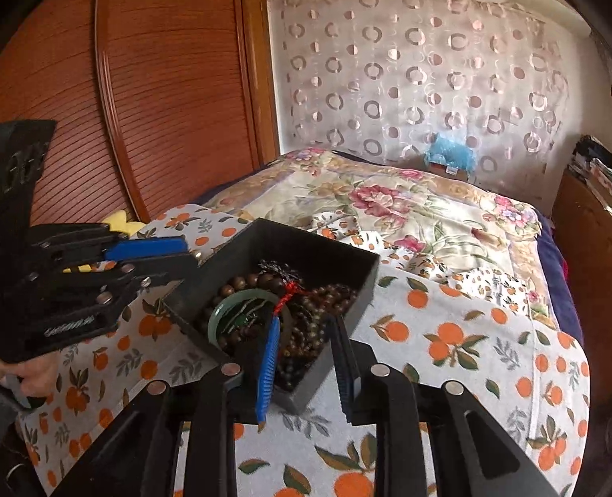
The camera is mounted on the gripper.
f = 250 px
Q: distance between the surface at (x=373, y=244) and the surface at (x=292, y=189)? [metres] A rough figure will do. Approximately 0.49m.
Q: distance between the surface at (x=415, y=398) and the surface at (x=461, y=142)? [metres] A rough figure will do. Approximately 1.99m.
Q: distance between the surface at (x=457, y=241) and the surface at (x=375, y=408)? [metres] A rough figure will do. Approximately 0.83m.
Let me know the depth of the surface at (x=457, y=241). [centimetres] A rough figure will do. 73cm from the camera.
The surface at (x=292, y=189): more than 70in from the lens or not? No.
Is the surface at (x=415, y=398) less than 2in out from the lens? No.
